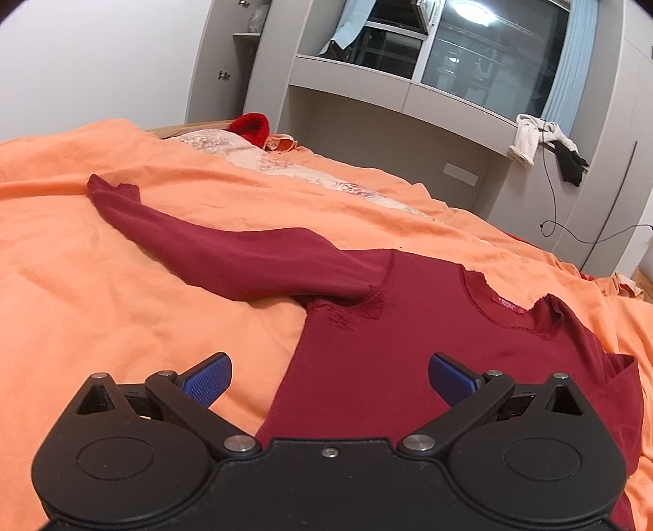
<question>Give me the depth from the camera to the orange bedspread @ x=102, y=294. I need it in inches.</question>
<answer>8.2 in</answer>
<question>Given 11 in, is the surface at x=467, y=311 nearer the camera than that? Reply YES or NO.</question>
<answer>NO</answer>
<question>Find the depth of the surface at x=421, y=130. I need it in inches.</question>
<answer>76.5 in</answer>
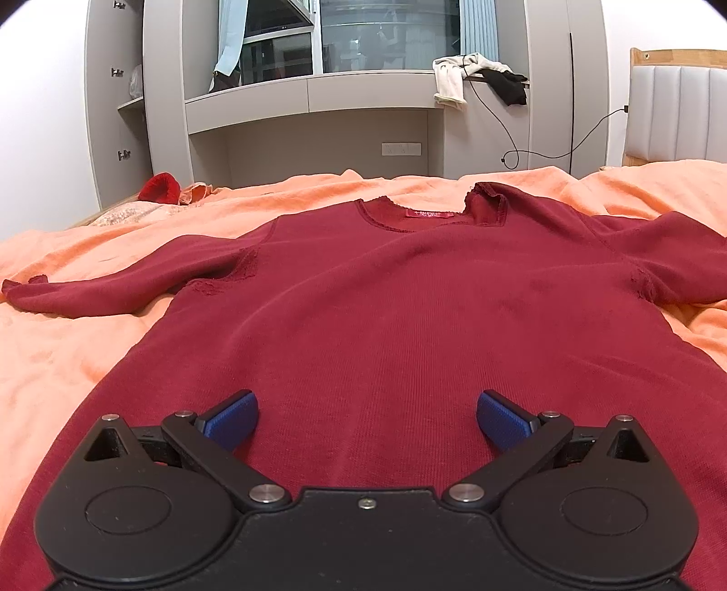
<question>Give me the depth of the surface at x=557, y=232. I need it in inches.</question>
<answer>13.0 in</answer>
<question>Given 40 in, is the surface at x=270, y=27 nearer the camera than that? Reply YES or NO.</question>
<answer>NO</answer>
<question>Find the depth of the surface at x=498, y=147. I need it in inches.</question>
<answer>61.5 in</answer>
